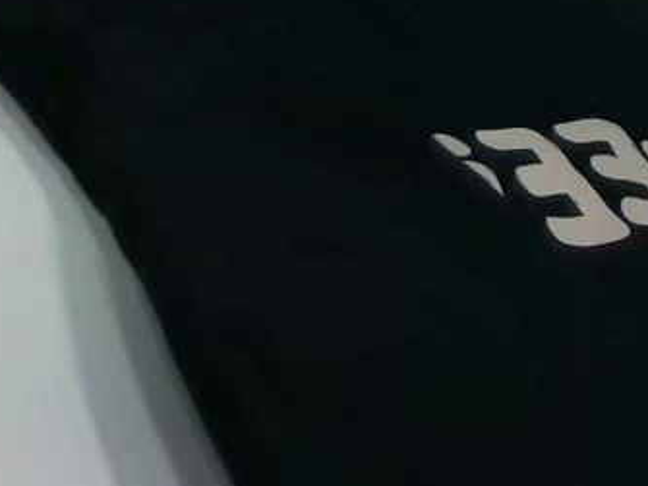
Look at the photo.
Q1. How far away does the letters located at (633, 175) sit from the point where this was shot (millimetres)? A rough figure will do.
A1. 407mm

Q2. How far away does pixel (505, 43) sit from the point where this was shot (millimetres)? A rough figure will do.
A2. 443mm

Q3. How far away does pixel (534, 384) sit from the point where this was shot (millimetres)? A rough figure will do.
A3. 298mm

